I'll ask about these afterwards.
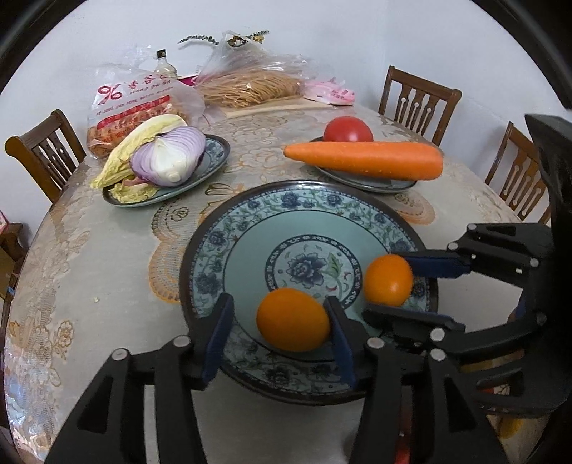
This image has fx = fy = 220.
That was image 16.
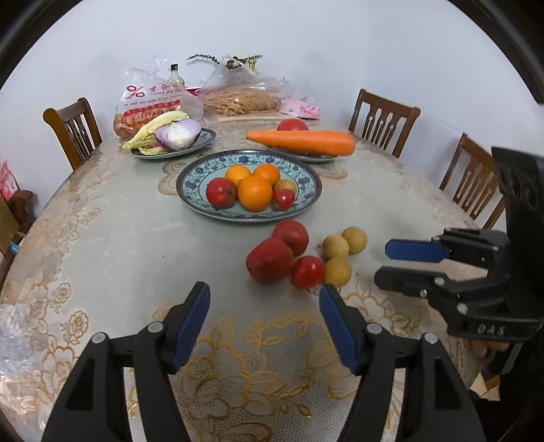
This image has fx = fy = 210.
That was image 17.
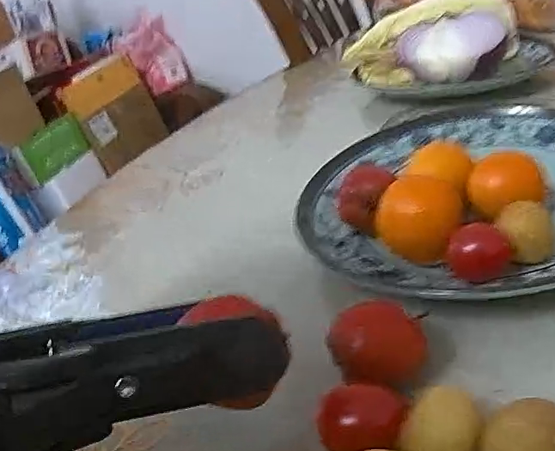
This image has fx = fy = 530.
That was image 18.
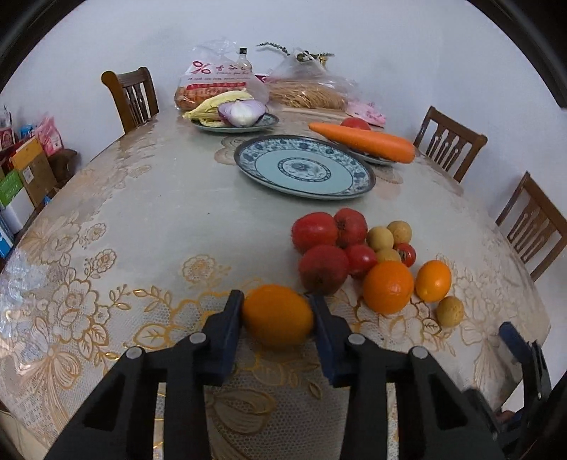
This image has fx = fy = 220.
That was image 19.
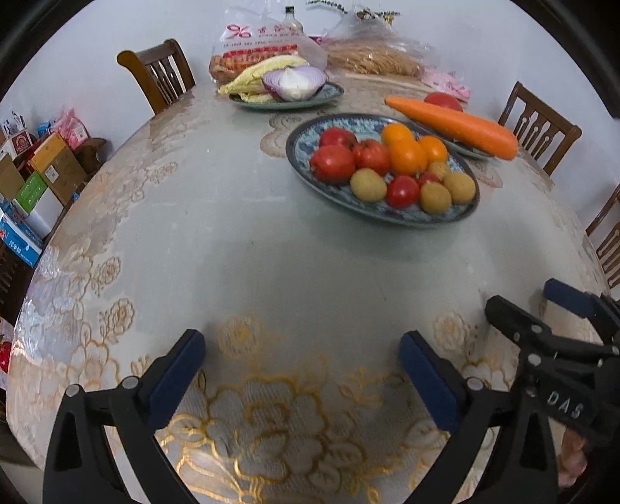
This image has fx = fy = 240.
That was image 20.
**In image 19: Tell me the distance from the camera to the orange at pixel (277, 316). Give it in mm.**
96

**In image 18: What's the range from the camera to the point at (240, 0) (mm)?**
1586

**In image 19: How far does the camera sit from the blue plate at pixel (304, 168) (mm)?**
261

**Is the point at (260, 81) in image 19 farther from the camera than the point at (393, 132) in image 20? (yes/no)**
Yes.

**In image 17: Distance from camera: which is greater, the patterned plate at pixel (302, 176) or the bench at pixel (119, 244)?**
patterned plate

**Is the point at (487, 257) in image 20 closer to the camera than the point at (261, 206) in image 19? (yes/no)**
Yes.

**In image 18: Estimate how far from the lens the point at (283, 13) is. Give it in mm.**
840

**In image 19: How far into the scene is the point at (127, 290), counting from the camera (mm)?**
123

